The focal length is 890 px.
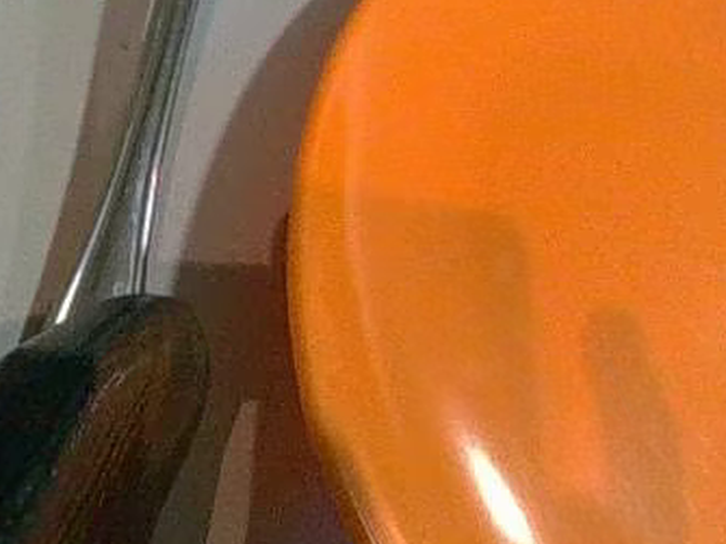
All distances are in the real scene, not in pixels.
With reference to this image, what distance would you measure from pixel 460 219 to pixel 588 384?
0.037m

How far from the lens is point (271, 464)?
12.7 centimetres

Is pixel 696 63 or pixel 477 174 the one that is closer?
pixel 477 174

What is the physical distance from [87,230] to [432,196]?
0.057 meters

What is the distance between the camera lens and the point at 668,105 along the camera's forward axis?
20.5 centimetres

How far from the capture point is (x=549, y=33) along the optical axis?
0.614ft

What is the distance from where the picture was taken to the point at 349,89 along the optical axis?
14.6 centimetres

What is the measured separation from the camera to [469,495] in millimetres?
132

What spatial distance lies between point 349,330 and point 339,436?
1.7cm

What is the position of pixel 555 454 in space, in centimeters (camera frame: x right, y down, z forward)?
(3.2, 3.0, 14.5)

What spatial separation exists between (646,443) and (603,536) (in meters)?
0.021

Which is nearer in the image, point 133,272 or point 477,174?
point 133,272

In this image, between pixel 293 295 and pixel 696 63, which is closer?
pixel 293 295

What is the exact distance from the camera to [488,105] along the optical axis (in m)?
0.168

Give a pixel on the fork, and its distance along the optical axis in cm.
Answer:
(157, 53), 14.6 cm

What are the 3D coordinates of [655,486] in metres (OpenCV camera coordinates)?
(0.052, 0.038, 0.152)

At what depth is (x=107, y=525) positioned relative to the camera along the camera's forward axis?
76 mm

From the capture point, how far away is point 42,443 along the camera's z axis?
67mm
